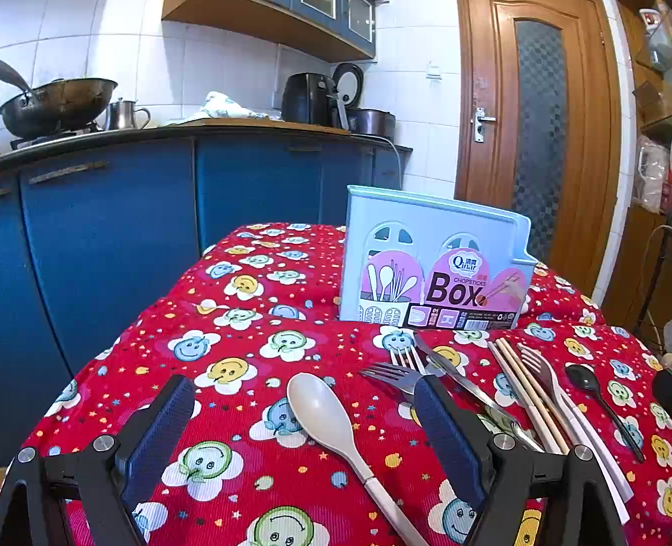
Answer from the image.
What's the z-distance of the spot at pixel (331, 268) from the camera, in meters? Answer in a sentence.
The range from the camera to the spot at pixel (331, 268) is 0.375 m.
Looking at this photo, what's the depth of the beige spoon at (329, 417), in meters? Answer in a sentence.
The z-distance from the camera to the beige spoon at (329, 417) is 0.156 m.
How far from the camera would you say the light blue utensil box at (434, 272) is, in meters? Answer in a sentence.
The estimated depth of the light blue utensil box at (434, 272) from the camera is 0.247 m.
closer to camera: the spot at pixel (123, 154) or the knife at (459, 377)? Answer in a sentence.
Between the knife at (459, 377) and the spot at pixel (123, 154), the nearer to the camera turns out to be the knife at (459, 377).
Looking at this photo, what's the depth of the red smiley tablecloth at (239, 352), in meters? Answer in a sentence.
Looking through the camera, the red smiley tablecloth at (239, 352) is about 0.212 m away.
